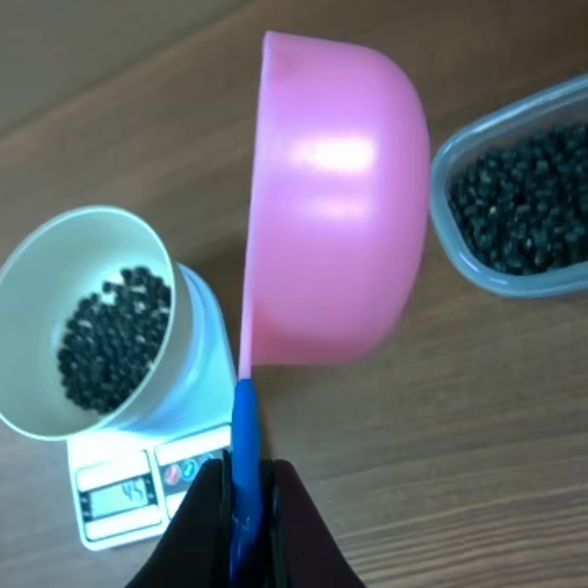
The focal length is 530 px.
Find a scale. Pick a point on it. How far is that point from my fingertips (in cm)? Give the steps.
Where the fingertips would meet: at (248, 487), depth ≈ 9.5 cm
Scale: at (133, 467), depth ≈ 40.2 cm
Forward = object depth − fingertip depth = 40.2 − 9.5 = 30.7 cm
Right of the fingertips ≈ -8.8 cm
Down from the fingertips ≈ 9.8 cm
Total distance = √(forward² + right² + down²) = √(30.7² + (-8.8)² + 9.8²) = 33.4 cm
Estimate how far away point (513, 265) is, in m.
0.309
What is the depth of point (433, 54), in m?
0.441
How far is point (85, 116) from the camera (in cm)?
58.3
